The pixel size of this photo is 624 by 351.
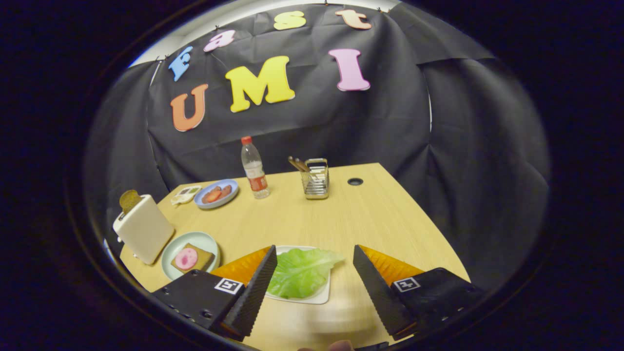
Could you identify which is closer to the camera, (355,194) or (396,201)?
(396,201)

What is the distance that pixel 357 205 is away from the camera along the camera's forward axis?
16.89 inches

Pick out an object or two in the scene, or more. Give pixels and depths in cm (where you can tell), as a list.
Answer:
- leafy greens (299, 270): 22.1 cm
- white square tray (320, 294): 18.4 cm
- white toaster (143, 229)
- round pink slice (186, 258)
- wooden worktop (341, 220): 38.1 cm
- plastic bottle (254, 168): 46.9 cm

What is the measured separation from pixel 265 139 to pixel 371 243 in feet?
2.310

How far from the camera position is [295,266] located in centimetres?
22.9

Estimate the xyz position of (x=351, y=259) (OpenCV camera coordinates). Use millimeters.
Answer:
(66, 177, 260)

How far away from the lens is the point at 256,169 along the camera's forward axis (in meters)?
0.476

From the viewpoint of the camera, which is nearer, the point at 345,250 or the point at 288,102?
the point at 345,250

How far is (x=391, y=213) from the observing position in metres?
0.370

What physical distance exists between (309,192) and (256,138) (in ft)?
1.580

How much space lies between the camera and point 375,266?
0.313 ft

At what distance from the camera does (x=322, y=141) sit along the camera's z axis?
29.83 inches

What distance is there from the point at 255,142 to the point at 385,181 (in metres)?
0.648

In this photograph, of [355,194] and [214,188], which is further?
[214,188]

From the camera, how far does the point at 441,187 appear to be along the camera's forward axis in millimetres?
630

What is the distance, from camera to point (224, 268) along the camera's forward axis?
8.4 cm

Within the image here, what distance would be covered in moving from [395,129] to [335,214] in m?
0.603

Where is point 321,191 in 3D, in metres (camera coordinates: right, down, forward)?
(0.016, 0.045, 0.476)
